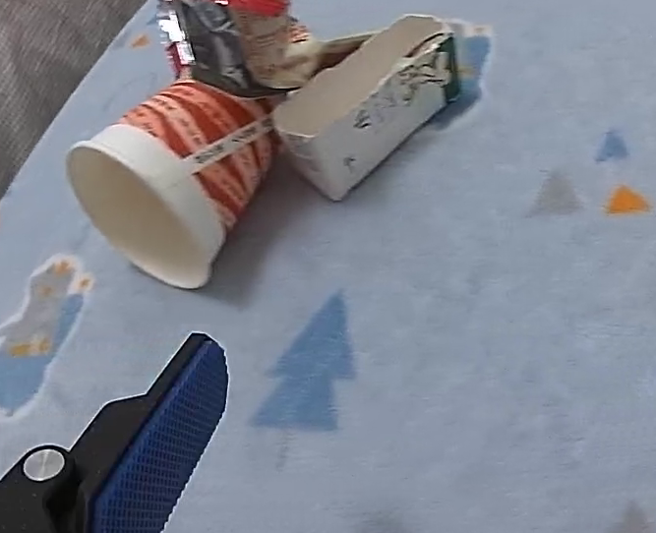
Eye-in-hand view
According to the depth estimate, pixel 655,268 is 18.2 cm from the camera.
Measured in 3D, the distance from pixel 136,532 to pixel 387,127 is 19.3 cm.
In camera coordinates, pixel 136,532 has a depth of 8.5 cm.
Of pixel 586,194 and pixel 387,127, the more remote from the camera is pixel 387,127.
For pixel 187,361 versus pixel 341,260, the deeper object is pixel 341,260.
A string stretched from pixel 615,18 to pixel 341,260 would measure 18.7 cm.
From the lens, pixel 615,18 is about 26.1 cm away.
